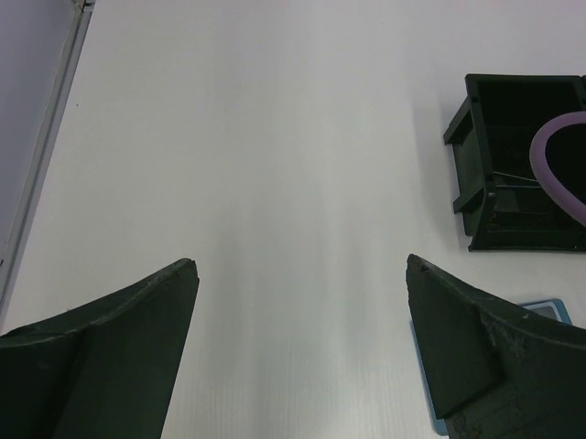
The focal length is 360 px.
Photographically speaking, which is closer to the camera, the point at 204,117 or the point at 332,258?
the point at 332,258

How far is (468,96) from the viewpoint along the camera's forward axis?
0.367m

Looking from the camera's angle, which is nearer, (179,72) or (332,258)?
(332,258)

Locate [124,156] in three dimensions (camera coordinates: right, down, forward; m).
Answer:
(-0.210, -0.077, 0.433)

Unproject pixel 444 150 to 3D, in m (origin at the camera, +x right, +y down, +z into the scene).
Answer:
(0.176, -0.084, 0.426)

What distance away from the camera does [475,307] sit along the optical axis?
0.293 ft

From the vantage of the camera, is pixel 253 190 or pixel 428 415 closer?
pixel 428 415

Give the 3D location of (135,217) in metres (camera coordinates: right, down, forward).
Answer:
(-0.183, -0.003, 0.404)

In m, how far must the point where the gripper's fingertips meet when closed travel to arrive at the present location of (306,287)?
0.229

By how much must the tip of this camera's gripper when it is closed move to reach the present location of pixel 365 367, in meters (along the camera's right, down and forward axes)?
(0.065, 0.123, 0.195)

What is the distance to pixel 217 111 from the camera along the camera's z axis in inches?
17.83

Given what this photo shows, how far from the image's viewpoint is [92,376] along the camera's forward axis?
0.249 feet

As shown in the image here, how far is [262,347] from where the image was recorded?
0.352m

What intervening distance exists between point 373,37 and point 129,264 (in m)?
0.430

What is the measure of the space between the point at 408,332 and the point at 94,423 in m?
0.324

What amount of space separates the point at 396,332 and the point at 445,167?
199 mm

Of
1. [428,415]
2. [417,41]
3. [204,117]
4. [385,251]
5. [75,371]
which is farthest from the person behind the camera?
[417,41]

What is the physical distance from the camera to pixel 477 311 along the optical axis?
3.46 inches

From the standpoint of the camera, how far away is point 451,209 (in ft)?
1.308

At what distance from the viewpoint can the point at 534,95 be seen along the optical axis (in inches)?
15.13

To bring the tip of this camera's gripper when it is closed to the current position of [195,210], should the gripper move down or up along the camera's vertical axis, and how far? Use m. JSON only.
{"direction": "up", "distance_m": 0.030}

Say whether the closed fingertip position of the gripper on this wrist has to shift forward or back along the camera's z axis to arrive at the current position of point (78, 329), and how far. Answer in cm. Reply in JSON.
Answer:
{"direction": "back", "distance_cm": 7.5}

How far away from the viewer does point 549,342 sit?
63mm

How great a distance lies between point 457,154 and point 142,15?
483 millimetres

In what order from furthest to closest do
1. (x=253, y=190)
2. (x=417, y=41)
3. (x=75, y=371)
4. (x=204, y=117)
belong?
1. (x=417, y=41)
2. (x=204, y=117)
3. (x=253, y=190)
4. (x=75, y=371)

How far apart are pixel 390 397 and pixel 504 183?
0.265 m

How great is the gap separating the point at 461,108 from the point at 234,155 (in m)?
0.262
